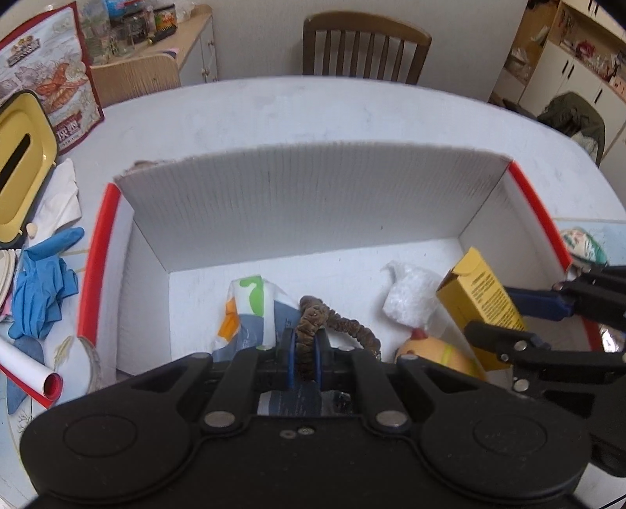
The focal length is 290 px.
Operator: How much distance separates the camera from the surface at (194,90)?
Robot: around 369 millimetres
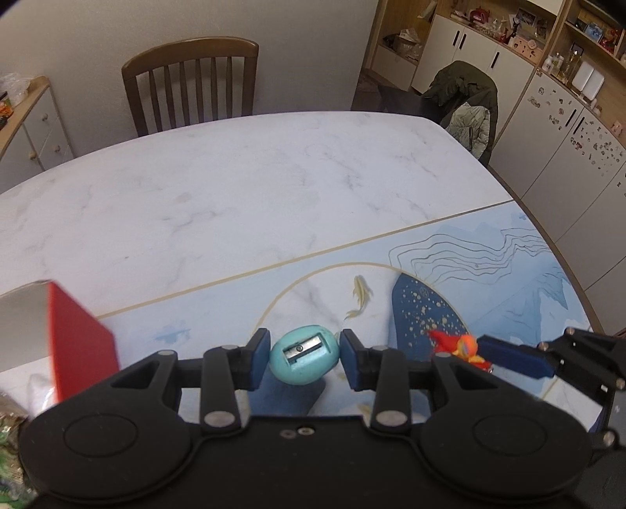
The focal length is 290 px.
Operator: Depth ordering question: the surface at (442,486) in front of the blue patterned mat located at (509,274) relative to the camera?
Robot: yes
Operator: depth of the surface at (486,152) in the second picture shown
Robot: around 1119 millimetres
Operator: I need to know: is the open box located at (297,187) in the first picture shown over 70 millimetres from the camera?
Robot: yes
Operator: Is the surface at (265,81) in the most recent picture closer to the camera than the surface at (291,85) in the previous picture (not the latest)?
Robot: no
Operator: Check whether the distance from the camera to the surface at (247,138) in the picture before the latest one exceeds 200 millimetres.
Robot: yes
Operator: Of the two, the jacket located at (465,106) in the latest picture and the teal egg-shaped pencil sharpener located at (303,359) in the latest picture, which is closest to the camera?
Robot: the teal egg-shaped pencil sharpener
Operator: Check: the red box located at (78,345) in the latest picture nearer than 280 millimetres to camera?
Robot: yes
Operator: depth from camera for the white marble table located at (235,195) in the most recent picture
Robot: around 339 millimetres
